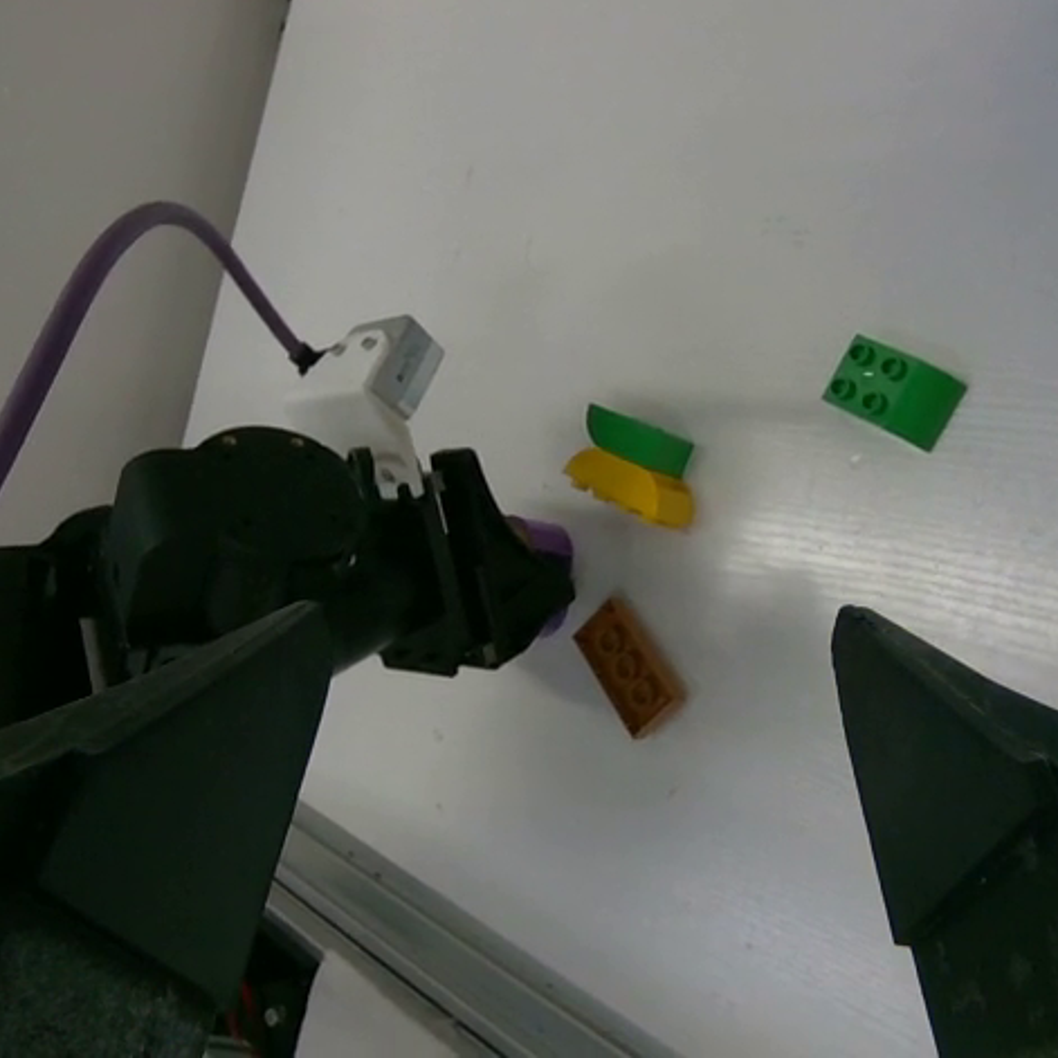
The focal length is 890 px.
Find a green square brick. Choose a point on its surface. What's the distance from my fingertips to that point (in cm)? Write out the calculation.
Where the fingertips would meet: pixel (577, 626), depth ≈ 14.9 cm
Green square brick: pixel (890, 389), depth ≈ 36.2 cm
Forward = object depth - fingertip depth = 36.2 - 14.9 = 21.3 cm
Right of the fingertips ≈ 12.0 cm
Down from the fingertips ≈ -7.0 cm
Total distance = √(forward² + right² + down²) = √(21.3² + 12.0² + (-7.0)²) = 25.4 cm
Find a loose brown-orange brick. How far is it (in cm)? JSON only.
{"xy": [632, 666], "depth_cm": 42.8}
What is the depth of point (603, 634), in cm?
44.2
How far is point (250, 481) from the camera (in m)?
0.268
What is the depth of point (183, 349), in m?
0.810
